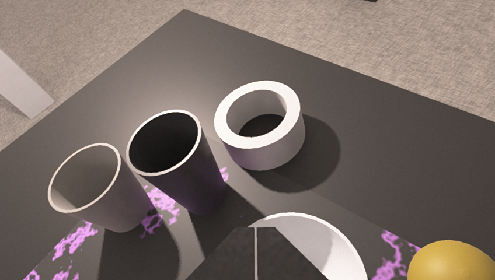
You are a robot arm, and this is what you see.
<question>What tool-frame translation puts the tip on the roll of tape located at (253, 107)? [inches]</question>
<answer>0.1 left; 1.9 up; 12.3 forward</answer>
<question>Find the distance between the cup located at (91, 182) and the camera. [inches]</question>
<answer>16.0</answer>
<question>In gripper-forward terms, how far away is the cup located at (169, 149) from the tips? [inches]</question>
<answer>9.2</answer>
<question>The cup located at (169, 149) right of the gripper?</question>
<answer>nope</answer>
